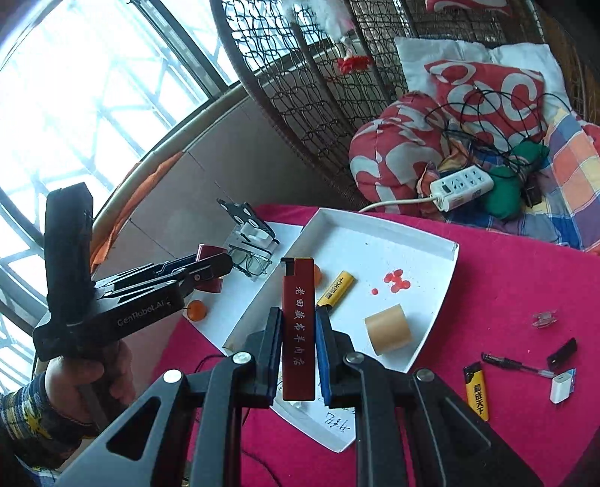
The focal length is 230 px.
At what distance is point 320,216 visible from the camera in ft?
1.393

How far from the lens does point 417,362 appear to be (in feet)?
0.791

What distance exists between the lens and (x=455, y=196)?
0.311 metres

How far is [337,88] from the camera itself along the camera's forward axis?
485 mm

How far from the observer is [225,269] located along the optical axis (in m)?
0.199

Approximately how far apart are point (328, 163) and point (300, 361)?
1.406ft

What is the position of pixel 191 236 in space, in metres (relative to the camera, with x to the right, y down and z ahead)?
(-0.248, -0.037, 0.500)

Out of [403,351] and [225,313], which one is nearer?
[403,351]

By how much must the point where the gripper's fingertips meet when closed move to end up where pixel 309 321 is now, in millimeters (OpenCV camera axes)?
(5, -2, -17)

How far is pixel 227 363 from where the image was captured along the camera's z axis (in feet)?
0.239

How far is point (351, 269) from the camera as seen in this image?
36.6cm

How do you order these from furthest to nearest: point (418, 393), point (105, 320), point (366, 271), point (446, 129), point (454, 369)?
point (446, 129) → point (366, 271) → point (454, 369) → point (105, 320) → point (418, 393)

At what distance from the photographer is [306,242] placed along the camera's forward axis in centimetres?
41.9

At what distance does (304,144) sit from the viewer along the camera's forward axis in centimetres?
41.9

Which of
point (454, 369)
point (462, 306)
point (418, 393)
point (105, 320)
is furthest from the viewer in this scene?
point (462, 306)

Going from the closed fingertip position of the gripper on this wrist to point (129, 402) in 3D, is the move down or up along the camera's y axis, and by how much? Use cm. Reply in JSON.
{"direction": "down", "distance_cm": 9.3}

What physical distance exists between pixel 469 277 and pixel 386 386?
0.294 meters

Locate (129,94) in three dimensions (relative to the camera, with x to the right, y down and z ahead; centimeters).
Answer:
(-51.3, -48.5, 43.5)

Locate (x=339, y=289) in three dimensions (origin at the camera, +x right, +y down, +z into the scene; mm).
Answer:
(64, 55, 343)

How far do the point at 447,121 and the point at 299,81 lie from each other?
1.319ft

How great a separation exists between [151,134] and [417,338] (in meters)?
0.815

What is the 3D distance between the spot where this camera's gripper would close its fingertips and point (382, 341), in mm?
162

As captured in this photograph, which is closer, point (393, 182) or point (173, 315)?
point (393, 182)

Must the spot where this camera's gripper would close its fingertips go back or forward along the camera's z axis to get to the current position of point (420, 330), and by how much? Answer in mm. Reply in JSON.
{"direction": "forward", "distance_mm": 132}

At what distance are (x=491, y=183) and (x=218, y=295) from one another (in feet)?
1.965

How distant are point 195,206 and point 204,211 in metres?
0.025

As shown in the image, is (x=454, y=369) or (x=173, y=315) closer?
(x=454, y=369)
